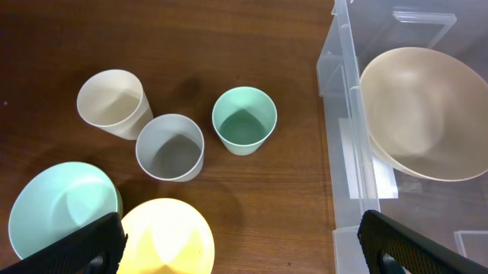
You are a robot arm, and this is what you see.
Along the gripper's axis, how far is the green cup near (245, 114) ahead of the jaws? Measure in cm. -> 27.3 centimetres
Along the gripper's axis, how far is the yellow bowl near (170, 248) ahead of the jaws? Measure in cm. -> 15.3 centimetres
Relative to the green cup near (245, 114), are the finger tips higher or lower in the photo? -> Lower
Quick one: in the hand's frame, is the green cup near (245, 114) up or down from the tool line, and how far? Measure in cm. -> Down: 5.8 centimetres
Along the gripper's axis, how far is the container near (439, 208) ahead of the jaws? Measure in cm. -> 20.2 centimetres
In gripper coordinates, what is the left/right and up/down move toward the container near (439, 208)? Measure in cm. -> Right: 28.1 centimetres and down: 17.4 centimetres
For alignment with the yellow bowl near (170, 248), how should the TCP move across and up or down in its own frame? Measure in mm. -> Left: 96 millimetres and down: 197 millimetres
